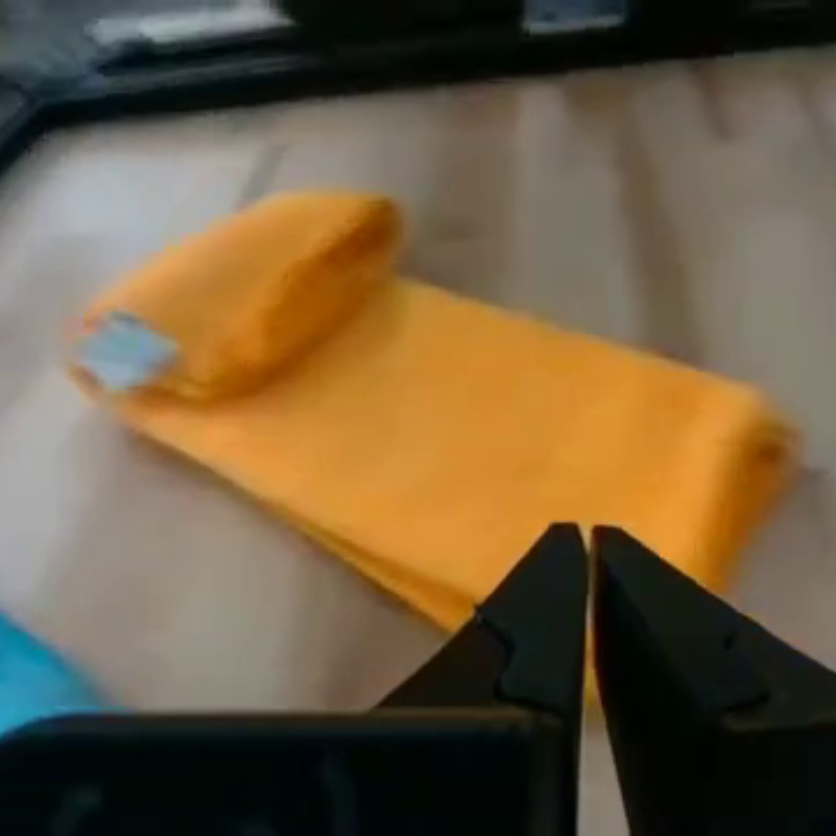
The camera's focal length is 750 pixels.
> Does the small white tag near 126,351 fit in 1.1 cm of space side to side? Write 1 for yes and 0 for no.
0
